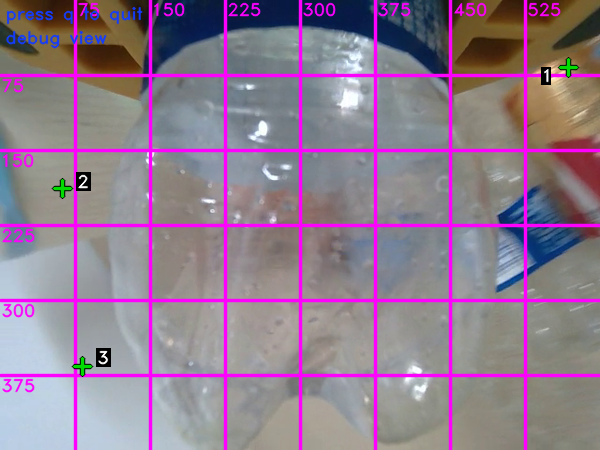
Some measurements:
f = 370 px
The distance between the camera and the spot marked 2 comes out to 14.6 inches.
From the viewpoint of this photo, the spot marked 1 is 6.9 inches away.
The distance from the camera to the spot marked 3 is 23.4 inches.
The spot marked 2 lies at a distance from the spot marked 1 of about 16.7 inches.
